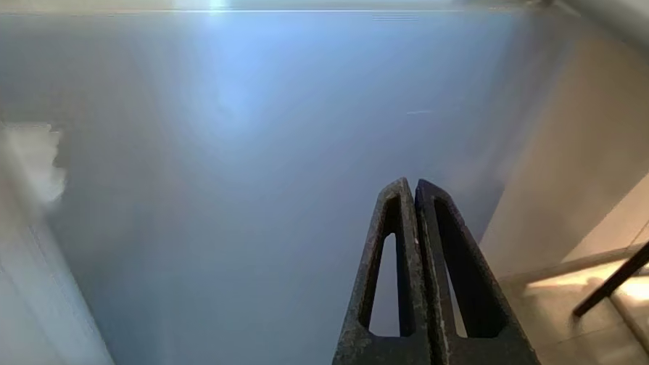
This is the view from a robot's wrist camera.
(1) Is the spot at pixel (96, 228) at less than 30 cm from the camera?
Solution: no
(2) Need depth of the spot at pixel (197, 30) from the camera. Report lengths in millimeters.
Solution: 445 mm, roughly.
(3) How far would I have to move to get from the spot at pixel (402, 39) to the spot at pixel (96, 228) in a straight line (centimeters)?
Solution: I'd say 40.5 cm.
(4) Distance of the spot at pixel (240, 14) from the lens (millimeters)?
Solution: Looks like 450 mm.
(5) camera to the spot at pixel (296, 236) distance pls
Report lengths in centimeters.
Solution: 67.0 cm from the camera.
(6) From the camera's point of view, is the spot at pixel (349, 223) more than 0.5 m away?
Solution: yes
